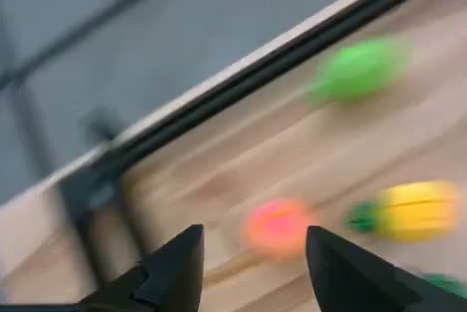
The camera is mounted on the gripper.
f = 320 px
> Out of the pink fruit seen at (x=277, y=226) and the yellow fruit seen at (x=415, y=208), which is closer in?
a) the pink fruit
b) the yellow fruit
b
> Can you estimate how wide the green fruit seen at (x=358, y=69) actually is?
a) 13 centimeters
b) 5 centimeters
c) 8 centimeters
b
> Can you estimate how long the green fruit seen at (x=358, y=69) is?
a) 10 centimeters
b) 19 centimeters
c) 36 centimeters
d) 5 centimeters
a
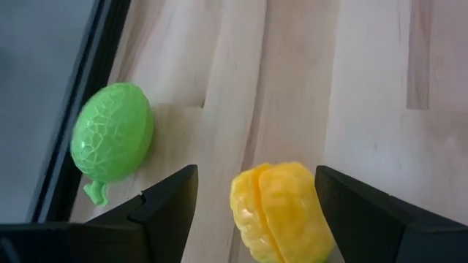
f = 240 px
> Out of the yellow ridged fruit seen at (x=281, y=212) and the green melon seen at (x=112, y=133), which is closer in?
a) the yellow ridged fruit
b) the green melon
a
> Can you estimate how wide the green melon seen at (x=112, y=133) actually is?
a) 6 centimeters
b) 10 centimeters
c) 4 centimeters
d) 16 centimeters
a
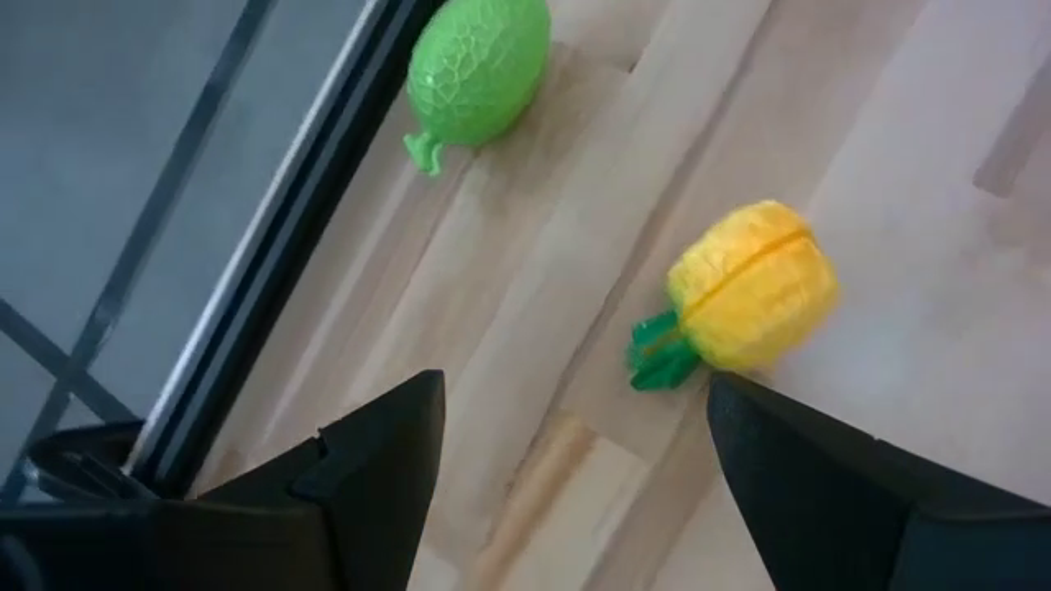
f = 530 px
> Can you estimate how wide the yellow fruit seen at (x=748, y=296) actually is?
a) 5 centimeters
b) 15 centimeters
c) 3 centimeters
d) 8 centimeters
a
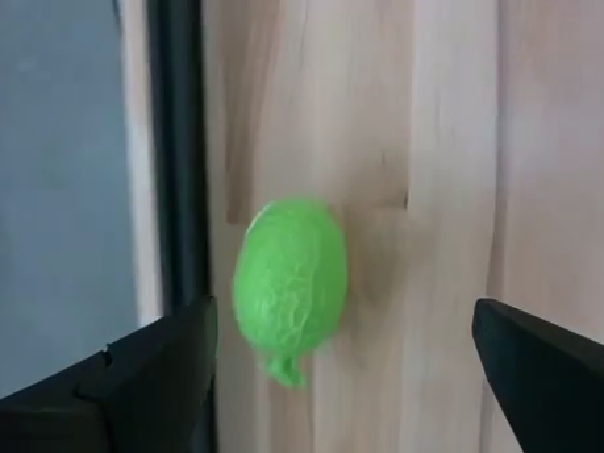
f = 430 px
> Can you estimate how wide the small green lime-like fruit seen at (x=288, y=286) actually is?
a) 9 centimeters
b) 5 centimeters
b
